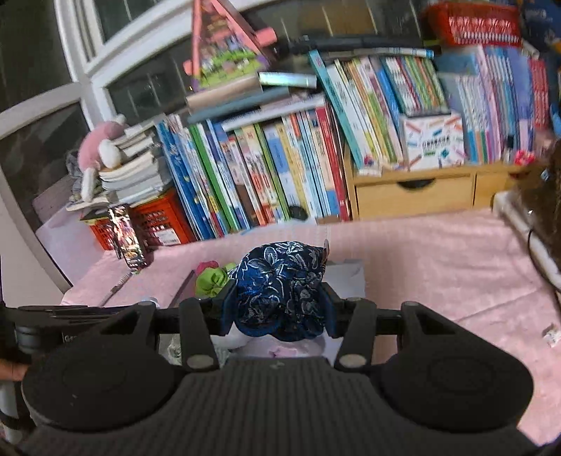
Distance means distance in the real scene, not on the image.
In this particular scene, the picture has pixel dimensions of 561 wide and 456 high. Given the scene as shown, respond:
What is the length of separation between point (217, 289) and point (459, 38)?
24.35 inches

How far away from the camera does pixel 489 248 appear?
0.32m

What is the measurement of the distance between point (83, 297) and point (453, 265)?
0.80m

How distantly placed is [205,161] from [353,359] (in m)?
0.52

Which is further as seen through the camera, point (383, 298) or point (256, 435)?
point (383, 298)

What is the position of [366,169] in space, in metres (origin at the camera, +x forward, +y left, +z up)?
(0.454, -0.161, 0.098)

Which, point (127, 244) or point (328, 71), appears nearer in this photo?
point (328, 71)

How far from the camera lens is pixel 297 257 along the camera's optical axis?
5.60 inches

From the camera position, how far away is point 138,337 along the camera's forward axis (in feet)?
0.21

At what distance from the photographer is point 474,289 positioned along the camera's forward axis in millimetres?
277

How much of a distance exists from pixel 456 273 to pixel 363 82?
1.182 ft

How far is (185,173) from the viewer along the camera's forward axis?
521 mm

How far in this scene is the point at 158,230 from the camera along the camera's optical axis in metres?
0.60

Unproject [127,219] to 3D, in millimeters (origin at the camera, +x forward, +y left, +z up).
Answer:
(535, 347, 9)

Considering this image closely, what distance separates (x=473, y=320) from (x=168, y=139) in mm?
596

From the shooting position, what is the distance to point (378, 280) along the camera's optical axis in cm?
35.8

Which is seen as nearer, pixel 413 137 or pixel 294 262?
pixel 294 262

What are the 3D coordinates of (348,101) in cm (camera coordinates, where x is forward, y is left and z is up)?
(43.6, -13.0, 22.5)

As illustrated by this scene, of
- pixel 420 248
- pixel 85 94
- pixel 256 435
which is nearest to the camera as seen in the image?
pixel 256 435

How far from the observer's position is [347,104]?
0.44 m

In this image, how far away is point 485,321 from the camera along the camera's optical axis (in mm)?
233

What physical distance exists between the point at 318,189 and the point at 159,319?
18.56 inches

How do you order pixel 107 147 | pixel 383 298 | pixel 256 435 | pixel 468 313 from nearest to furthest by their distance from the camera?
pixel 256 435
pixel 468 313
pixel 383 298
pixel 107 147
